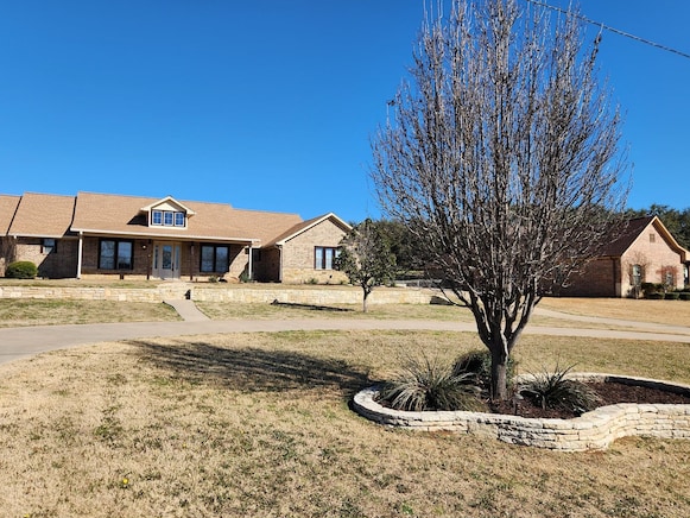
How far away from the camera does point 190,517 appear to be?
11.1 ft

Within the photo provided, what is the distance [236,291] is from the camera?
2105 cm

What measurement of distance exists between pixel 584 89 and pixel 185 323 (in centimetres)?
1229

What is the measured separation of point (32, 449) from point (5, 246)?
26.3 m

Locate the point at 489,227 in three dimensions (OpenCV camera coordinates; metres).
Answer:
(1.73, -0.37, 5.69)

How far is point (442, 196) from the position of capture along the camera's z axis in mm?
5869

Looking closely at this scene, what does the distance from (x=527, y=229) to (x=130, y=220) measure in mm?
25359

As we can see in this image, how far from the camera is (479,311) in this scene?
6.55 metres

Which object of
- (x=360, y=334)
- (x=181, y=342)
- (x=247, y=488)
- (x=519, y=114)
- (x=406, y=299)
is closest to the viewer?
(x=247, y=488)

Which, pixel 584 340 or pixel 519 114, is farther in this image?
pixel 584 340

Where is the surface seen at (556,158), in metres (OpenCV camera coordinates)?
(2.46, -1.17, 5.59)

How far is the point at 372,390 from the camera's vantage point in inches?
273

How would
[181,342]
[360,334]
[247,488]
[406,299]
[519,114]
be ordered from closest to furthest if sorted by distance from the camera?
[247,488] → [519,114] → [181,342] → [360,334] → [406,299]

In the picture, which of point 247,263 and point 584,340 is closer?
point 584,340

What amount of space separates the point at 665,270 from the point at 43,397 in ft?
127

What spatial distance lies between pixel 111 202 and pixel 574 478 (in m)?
29.1

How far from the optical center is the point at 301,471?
426 centimetres

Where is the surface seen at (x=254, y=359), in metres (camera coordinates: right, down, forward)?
(-1.80, 2.00, 9.34)

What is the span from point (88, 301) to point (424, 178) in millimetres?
16127

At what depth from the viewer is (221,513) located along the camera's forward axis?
3.44 m

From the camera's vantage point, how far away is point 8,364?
7.86 meters

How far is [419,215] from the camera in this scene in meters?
6.17
